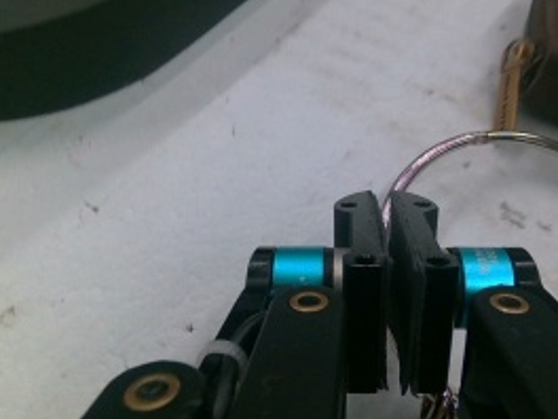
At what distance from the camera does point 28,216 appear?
approx. 5.4 inches
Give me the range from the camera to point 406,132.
approx. 5.7 inches
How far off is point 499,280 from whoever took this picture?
approx. 3.1 inches
